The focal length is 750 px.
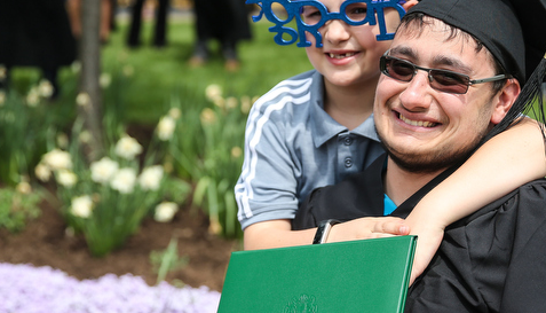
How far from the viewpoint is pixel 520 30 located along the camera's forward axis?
1.62 metres

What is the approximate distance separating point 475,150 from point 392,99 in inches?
8.8

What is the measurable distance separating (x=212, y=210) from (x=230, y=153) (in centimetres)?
35

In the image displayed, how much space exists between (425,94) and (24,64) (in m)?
5.09

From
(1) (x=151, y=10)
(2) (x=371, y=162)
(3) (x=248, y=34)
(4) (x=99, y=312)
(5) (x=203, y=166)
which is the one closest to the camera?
(2) (x=371, y=162)

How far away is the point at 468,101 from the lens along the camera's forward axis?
1591 millimetres

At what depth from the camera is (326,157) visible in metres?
2.22

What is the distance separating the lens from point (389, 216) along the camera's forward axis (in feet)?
5.43

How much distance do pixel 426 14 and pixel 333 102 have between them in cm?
73

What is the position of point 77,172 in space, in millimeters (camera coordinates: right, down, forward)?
(-1094, 91, 4297)

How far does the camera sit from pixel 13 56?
614 centimetres

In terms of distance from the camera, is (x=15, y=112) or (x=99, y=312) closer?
(x=99, y=312)

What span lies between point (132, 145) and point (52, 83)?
239cm

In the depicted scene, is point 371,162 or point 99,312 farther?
point 99,312

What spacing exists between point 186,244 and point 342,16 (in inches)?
97.7

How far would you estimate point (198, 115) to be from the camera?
498 cm

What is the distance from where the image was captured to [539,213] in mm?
1444

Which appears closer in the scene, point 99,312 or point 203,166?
point 99,312

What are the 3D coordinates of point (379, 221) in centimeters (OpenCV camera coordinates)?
(22, 14, 155)

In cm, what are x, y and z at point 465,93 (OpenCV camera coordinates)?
(41, -14, 158)

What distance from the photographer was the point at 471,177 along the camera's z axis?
1.55m

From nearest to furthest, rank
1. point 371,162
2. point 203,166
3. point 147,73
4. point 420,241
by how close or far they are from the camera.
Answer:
point 420,241 → point 371,162 → point 203,166 → point 147,73

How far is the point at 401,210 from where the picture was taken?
5.57 ft
